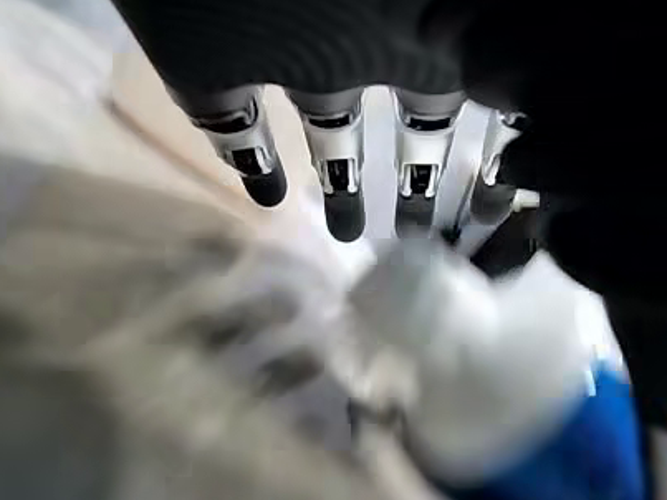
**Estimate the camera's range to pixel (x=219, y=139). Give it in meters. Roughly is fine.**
0.15 m

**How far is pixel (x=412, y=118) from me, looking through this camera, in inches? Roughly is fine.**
5 in

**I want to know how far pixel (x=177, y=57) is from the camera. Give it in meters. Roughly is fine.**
0.09 m

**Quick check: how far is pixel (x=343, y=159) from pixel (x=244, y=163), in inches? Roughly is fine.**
1 in

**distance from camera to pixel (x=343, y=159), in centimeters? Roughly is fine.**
16 cm

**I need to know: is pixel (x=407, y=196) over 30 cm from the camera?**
no

